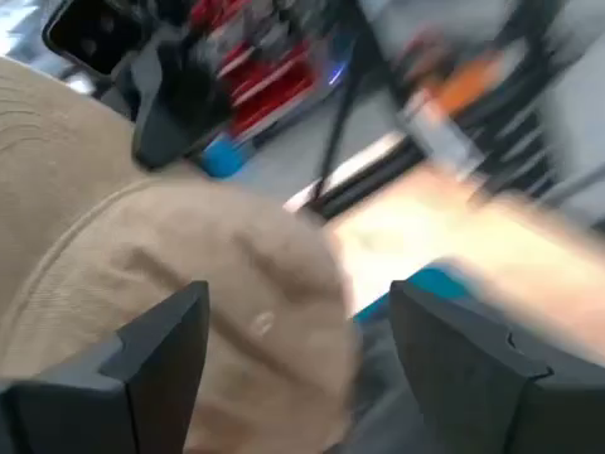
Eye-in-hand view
In terms of distance from the camera, does the point at <401, 290> exceed the point at <117, 37>?
No

So how far away from us is the point at <603, 373> in this picture?
The point at <603, 373> sits about 6.5 centimeters away.

distance from camera to the point at <434, 299>?
That's 9.5 centimeters.

